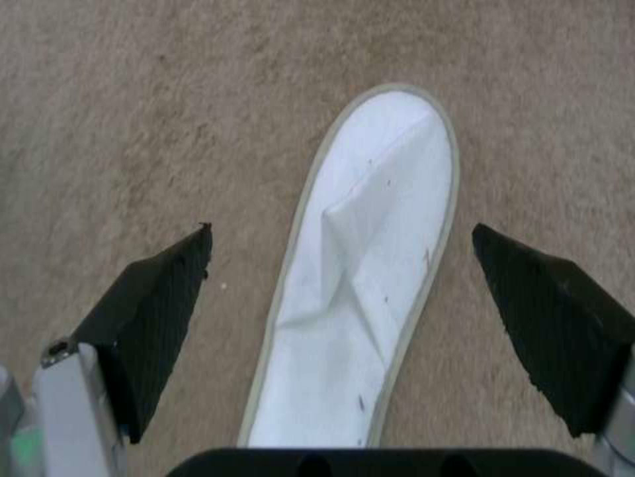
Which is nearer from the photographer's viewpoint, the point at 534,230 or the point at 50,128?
the point at 534,230

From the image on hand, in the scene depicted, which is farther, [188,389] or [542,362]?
[188,389]

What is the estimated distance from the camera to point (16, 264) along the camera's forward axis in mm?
244

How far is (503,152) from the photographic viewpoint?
0.258 m

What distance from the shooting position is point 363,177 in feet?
0.727

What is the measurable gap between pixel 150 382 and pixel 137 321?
13mm

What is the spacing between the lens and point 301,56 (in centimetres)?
28.6

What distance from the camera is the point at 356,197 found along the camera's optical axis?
218 mm

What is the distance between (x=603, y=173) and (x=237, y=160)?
11.62 inches

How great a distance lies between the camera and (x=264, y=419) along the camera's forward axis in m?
0.195

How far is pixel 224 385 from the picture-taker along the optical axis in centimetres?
21.8

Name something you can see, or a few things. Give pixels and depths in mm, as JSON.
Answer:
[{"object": "white fabric slipper", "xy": [364, 278], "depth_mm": 210}]

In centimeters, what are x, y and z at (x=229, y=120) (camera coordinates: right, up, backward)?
(-7.6, 7.6, -27.2)

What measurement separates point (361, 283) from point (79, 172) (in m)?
0.244

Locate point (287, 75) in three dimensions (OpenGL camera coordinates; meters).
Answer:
(-0.028, 0.109, -0.282)

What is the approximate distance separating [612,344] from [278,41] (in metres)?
0.289

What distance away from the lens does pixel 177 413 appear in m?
0.215

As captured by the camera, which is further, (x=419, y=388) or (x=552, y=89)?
(x=552, y=89)
